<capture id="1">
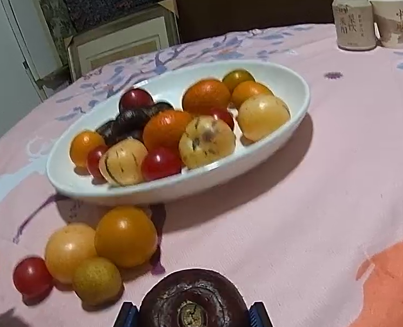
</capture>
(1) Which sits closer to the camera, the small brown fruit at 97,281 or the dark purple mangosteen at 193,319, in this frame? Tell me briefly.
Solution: The dark purple mangosteen.
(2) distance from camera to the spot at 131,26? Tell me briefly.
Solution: Around 1.464 metres.
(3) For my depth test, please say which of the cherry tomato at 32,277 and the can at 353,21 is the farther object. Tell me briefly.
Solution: The can lies farther out.
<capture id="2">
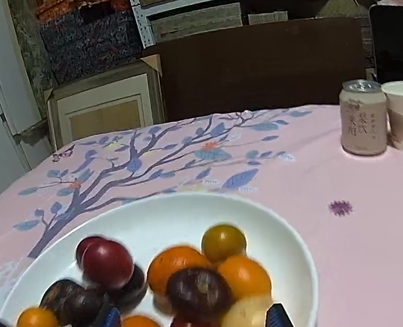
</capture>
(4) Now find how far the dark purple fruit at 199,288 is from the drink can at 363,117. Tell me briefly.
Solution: That's roughly 0.316 metres.
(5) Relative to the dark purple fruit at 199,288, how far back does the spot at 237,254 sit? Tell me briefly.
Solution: The gap is 0.061 metres.
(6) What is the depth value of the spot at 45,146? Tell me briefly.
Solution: About 1.635 metres from the camera.
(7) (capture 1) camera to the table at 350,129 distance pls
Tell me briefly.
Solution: It's 0.270 metres away.
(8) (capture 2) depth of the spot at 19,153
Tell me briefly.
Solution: About 1.481 metres from the camera.
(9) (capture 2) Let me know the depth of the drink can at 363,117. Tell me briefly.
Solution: Around 0.385 metres.
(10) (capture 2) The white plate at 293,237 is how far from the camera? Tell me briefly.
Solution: 0.239 metres.
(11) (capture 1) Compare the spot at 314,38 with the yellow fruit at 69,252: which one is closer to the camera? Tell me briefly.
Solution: The yellow fruit at 69,252, I think.
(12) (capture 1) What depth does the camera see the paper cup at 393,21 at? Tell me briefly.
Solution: That's 0.424 metres.
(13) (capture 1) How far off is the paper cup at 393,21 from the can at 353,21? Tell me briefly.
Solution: Best guess: 0.069 metres.
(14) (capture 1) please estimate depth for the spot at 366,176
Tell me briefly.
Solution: I'd estimate 0.210 metres.
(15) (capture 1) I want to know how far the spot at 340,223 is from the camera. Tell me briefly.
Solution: It's 0.180 metres away.
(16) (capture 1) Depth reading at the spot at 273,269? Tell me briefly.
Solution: Around 0.167 metres.
